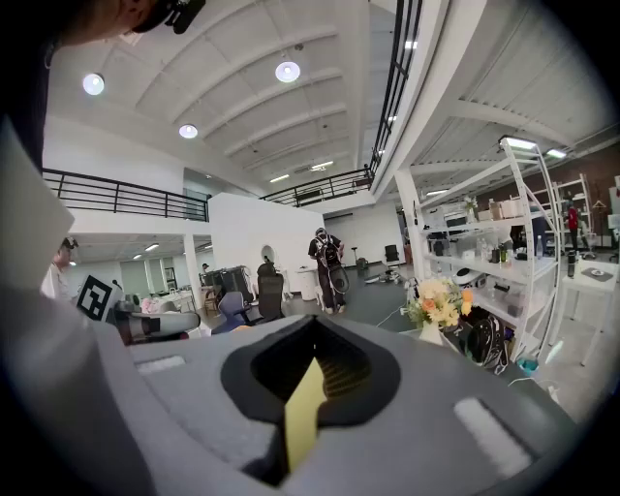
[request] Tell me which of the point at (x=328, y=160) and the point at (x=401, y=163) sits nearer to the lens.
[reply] The point at (x=401, y=163) is in front.
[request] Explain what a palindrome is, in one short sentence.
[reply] A palindrome is a word or phrase that reads the same forwards and backwards, such as "level".
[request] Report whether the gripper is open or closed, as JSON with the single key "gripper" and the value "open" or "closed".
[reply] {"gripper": "open"}
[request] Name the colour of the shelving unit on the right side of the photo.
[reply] White
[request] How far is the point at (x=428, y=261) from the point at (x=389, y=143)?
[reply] Around 2.19 m, point to point.
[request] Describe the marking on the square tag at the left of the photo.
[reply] It has a blocky white pattern on a black square with a white border, like a fiducial marker.
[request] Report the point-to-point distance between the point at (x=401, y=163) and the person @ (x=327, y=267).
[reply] It's about 2.21 m.
